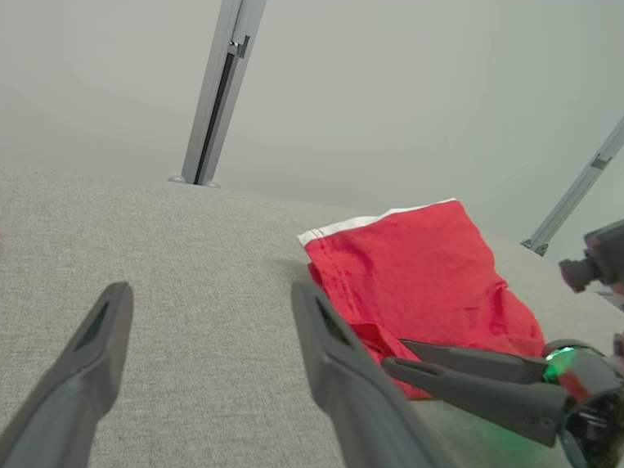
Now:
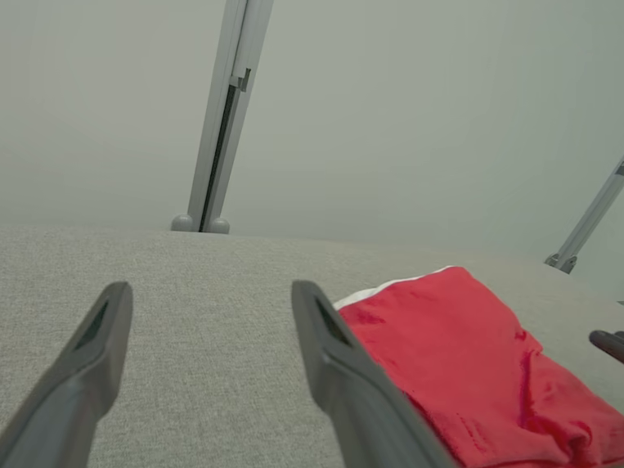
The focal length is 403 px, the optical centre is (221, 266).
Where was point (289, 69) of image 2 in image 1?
[286, 41]
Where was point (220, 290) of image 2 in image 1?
[208, 226]
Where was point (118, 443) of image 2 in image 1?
hidden
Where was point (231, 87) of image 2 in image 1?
[229, 54]
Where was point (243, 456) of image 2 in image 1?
[220, 342]
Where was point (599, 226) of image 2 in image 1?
[571, 215]
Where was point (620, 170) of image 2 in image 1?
[595, 163]
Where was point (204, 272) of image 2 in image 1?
[195, 212]
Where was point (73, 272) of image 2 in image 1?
[78, 201]
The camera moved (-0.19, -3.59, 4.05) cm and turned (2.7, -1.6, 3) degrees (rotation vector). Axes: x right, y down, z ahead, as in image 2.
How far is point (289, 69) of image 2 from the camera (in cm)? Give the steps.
Match in image 1: (286, 41)
Lens distortion: small
Without the rotation = (286, 41) rotated by (-2.7, 1.6, -3) degrees = (285, 61)
Parallax in y = 61 - 69 = -8 px, too small to triangulate
Depth by eye ≈ 63.6 cm
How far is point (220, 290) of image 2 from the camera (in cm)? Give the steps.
Match in image 1: (208, 226)
Lens distortion: small
Without the rotation = (208, 226) rotated by (-2.7, 1.6, -3) degrees = (218, 246)
Parallax in y = 246 - 290 = -44 px
Pixels from centre = 246 - 266 = -20 px
Depth = (focal length · move down - pixels from centre · move ahead) / parallax = (403 · (-3.59) - (-20) · 4.05) / (-44) = (-1446.77 - (-81)) / (-44) = -1365.77 / (-44) = 31.0 cm
